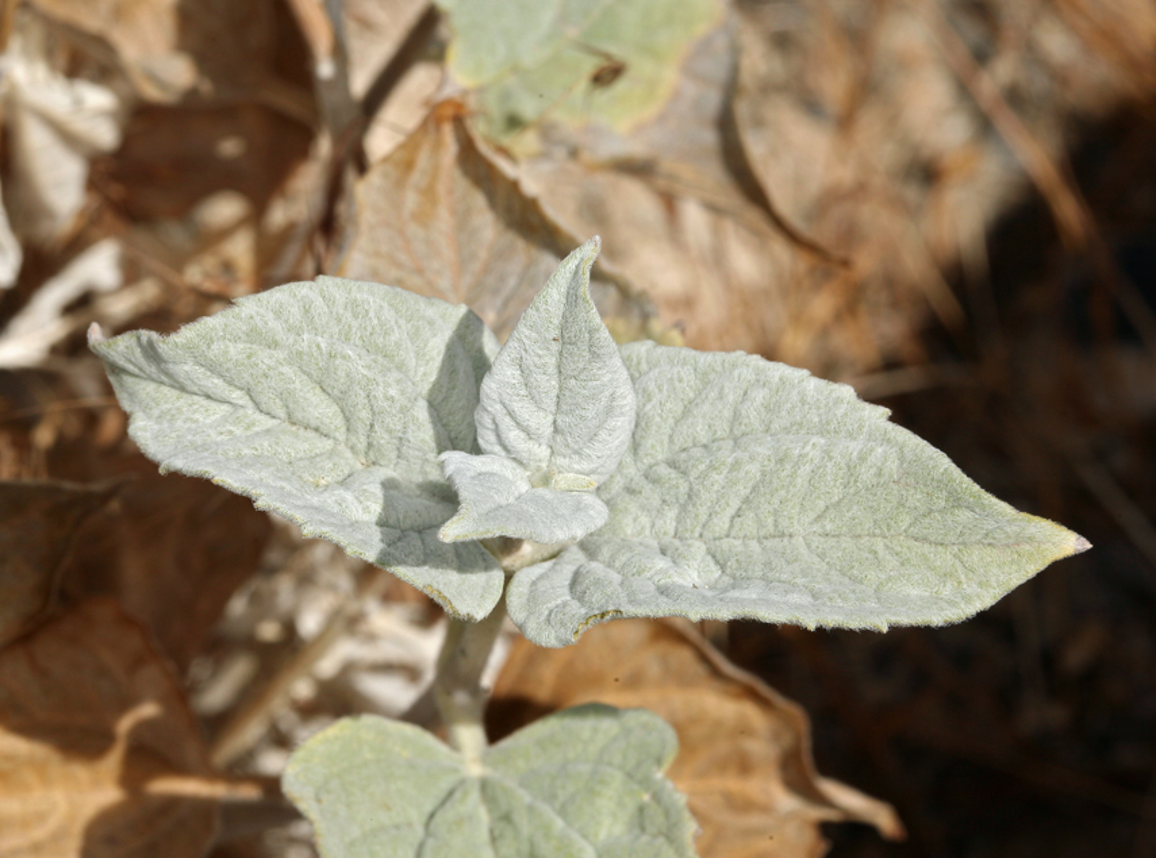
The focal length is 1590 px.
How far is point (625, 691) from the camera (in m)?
0.162
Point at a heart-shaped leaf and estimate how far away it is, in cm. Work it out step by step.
Position in the image: (323, 419)
Edges: (96, 342), (502, 573)
Span in pixels = sqrt((502 - 96)^2 + (573 - 342)^2) = 467 px
Physical span ≈ 3.5 cm
Distance from the camera = focal length * physical span / span in pixels = 1590 * 3.5 / 467 = 11.9 cm
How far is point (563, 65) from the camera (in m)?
0.169
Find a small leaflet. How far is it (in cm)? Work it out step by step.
Position in the image: (546, 419)
Edges: (514, 535), (598, 241)
Span in pixels = sqrt((598 - 514)^2 + (535 - 241)^2) = 306 px
Physical span ≈ 2.3 cm
Distance from the camera = focal length * physical span / span in pixels = 1590 * 2.3 / 306 = 12.0 cm
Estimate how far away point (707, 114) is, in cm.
17.5
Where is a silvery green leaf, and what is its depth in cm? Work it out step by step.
Position in the image: (779, 514)
Edges: (523, 570), (1087, 546)
Span in pixels = sqrt((1087 - 523)^2 + (570 - 546)^2) = 565 px
Physical span ≈ 4.1 cm
Distance from the camera = focal length * physical span / span in pixels = 1590 * 4.1 / 565 = 11.5 cm
